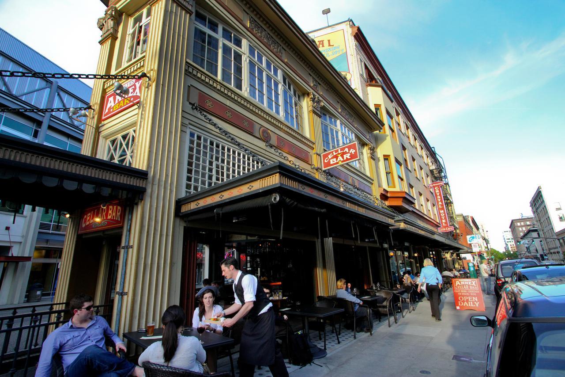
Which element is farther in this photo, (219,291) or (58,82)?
(58,82)

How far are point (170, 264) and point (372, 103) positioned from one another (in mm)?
20745

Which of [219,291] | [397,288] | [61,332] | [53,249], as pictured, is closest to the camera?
[61,332]

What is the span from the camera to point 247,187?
5.22m

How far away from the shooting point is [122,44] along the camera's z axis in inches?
334

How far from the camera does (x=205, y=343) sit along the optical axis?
356 centimetres

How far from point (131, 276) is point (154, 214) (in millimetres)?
1287

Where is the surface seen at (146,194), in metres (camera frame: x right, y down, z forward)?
(-2.88, 0.13, 5.75)

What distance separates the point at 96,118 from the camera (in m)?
7.90

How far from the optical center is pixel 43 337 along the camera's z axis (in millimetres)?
4898

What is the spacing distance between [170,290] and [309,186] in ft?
12.1

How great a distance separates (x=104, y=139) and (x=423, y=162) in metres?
33.1

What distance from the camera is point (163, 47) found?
22.7ft

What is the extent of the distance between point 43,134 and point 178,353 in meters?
20.0

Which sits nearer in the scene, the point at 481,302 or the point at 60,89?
the point at 481,302

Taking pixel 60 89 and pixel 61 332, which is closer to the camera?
pixel 61 332

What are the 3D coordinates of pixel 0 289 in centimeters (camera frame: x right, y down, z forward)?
(-1806, 645, 1742)

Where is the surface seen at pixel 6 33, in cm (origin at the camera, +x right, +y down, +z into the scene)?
(-2026, -1139, 1998)

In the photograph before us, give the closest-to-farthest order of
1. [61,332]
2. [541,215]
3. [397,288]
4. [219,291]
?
[61,332] < [219,291] < [397,288] < [541,215]

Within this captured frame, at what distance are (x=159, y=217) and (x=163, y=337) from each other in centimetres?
377

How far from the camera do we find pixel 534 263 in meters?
11.0

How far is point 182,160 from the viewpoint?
22.3 ft

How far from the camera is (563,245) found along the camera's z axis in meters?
56.9
